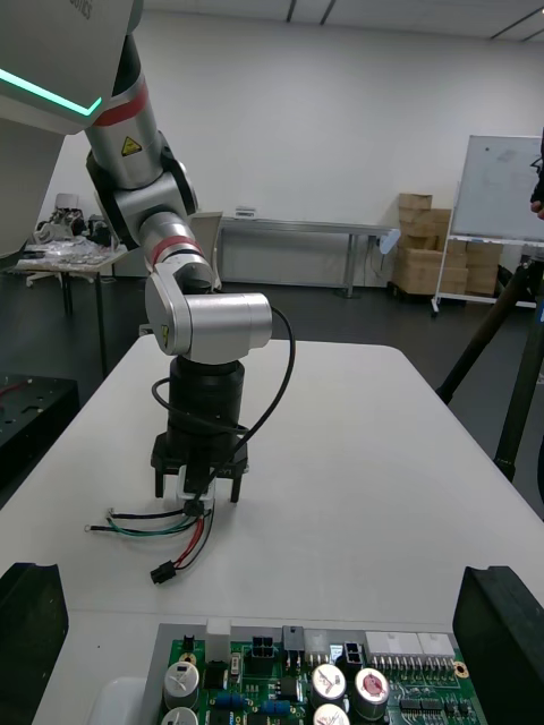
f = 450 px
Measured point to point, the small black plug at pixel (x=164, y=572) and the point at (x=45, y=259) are 2.53 m apart.
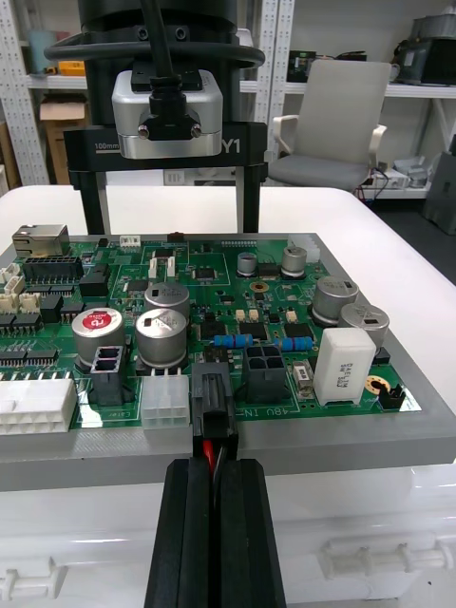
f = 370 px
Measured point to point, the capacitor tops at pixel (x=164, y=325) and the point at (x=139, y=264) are 0.08 m apart.
